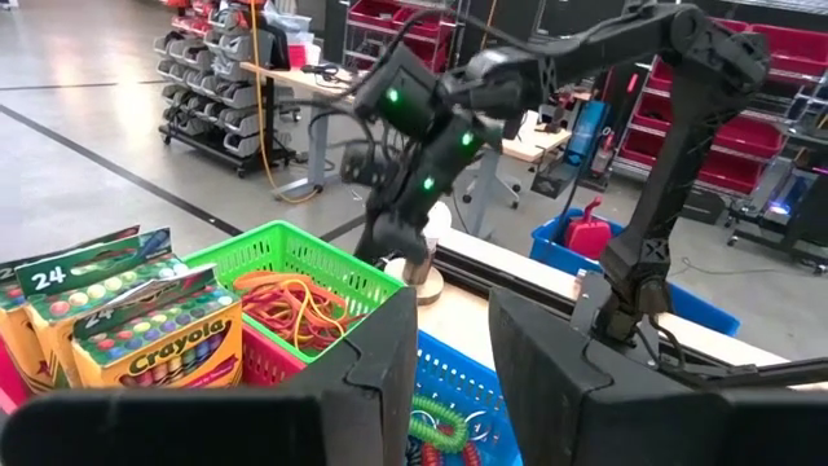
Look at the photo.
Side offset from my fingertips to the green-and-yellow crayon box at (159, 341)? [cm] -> Left: 13.6 cm.
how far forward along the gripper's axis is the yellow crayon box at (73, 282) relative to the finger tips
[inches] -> 3.8 in.
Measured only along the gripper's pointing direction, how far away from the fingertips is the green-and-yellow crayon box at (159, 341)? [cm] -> 7.6 cm.
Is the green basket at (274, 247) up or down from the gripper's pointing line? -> Down.
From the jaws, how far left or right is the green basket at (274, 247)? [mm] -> Left: 147 mm.
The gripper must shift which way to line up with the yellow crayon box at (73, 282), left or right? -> Left.
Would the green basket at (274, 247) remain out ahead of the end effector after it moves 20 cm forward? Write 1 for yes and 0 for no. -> 1
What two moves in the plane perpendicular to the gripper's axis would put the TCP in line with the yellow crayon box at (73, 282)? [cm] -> Left: 19.0 cm and down: 4.1 cm.
